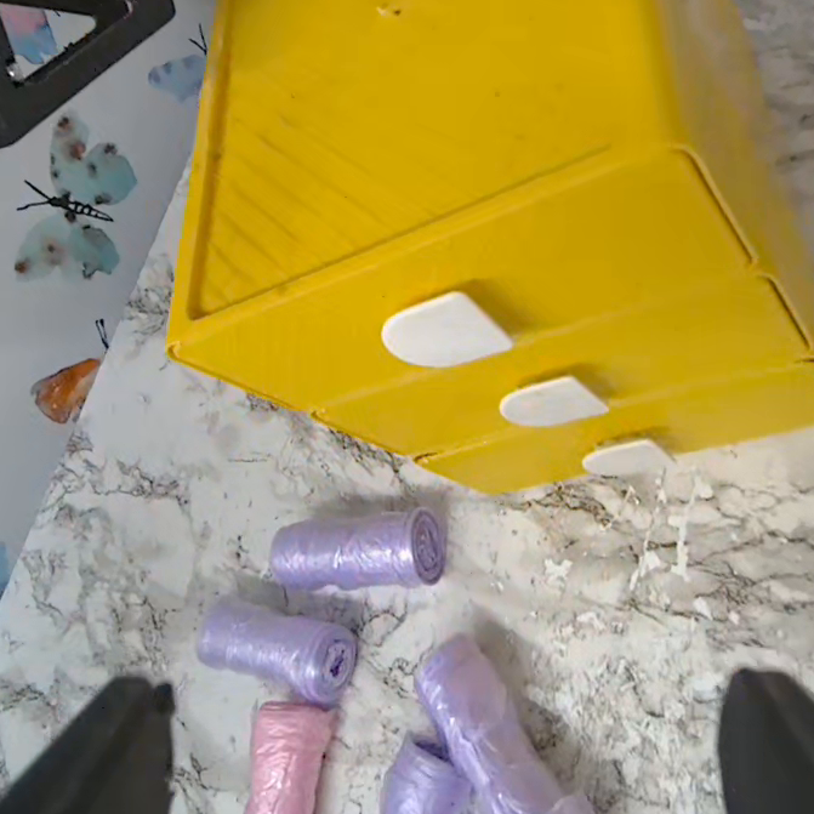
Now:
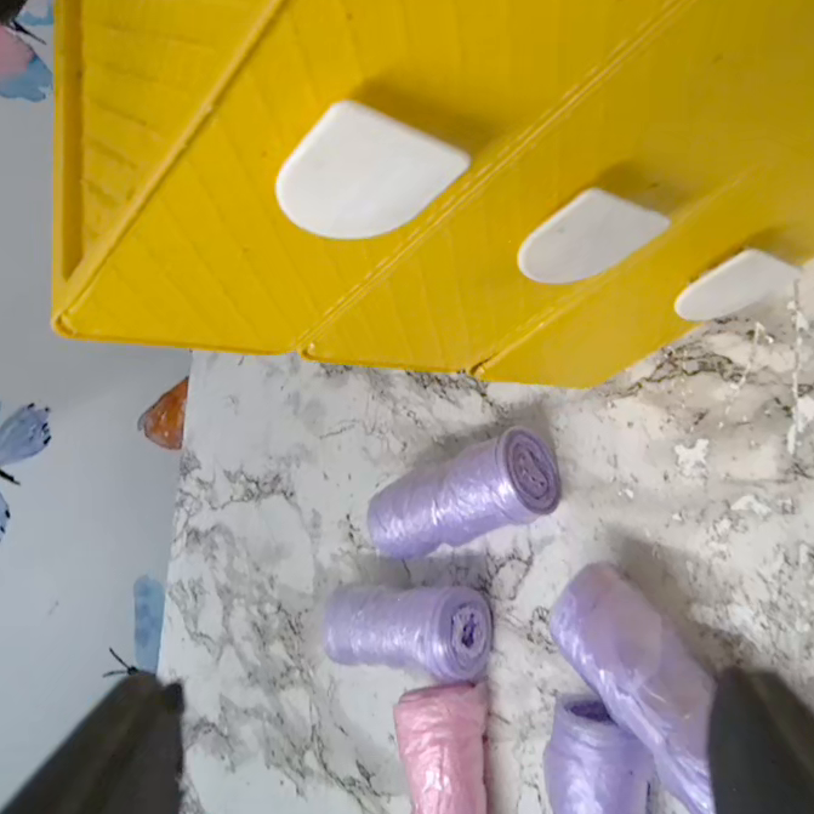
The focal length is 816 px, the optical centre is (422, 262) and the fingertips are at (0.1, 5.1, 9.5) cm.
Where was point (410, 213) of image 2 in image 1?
[458, 361]
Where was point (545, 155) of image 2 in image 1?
[548, 348]
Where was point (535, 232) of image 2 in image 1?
[522, 390]
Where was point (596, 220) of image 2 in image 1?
[564, 394]
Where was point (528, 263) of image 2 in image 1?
[507, 406]
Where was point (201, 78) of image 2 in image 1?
[362, 238]
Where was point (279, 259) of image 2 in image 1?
[350, 356]
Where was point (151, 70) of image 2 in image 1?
[304, 198]
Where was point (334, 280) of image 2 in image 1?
[370, 378]
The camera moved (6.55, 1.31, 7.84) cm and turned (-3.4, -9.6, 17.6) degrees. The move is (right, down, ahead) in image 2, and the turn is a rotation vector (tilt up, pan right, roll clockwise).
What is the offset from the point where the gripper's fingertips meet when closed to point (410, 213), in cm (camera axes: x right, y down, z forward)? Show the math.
Same point in image 1: (458, 361)
Lens distortion: small
Corrected for the turn = (458, 361) rotated by (3.4, 9.6, -17.6) degrees = (616, 278)
Shift in x = 616 - 410 = 206 px
Pixels from centre = 616 - 422 = 194 px
Depth = (focal length * move right - pixels from centre * move ahead) / shift = (816 * 6.55 - 194 * 7.84) / 206 = (5344.8 - 1520.96) / 206 = 3823.84 / 206 = 18.6 cm
Right of the camera = (x - centre x) * depth / focal length = (410 - 422) * 18.6 / 816 = -0.3 cm
Down from the camera = (y - centre y) * depth / focal length = (213 - 262) * 18.6 / 816 = -1.1 cm
From the fingertips = (right, down, depth) - fingertips = (-0.3, -1.1, 18.6) - (0.1, 5.1, 9.5) = (-0.4, -6.2, 9.1) cm
Between the fingers? no
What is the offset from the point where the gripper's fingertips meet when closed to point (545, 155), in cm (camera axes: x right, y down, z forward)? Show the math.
Same point in image 1: (548, 348)
Lens distortion: small
Corrected for the turn = (548, 348) rotated by (3.4, 9.6, -17.6) degrees = (704, 237)
Shift in x = 704 - 545 = 159 px
Pixels from centre = 704 - 422 = 282 px
Depth = (focal length * move right - pixels from centre * move ahead) / shift = (816 * 6.55 - 282 * 7.84) / 159 = (5344.8 - 2210.88) / 159 = 3133.92 / 159 = 19.7 cm
Right of the camera: about 3.0 cm
Down from the camera: about -2.4 cm
From the fingertips = (right, down, depth) - fingertips = (3.0, -2.4, 19.7) - (0.1, 5.1, 9.5) = (2.9, -7.5, 10.2) cm
Between the fingers? no
